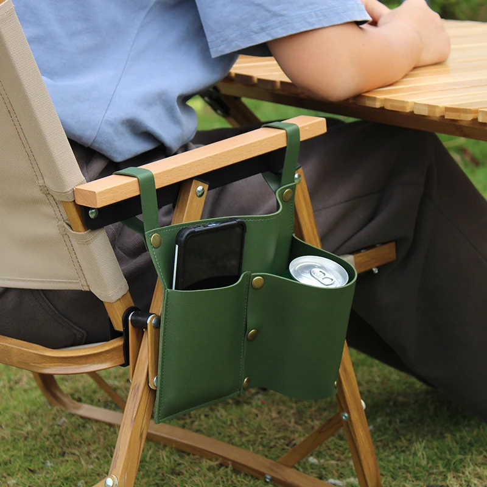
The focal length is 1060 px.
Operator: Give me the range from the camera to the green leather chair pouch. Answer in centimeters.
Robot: 105.5 centimeters
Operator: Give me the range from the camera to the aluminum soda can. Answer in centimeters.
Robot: 107.9 centimeters
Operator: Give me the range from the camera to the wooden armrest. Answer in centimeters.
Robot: 100.6 centimeters
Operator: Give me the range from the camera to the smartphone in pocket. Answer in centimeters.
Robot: 101.4 centimeters
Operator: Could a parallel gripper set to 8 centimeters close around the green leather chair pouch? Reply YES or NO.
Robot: NO
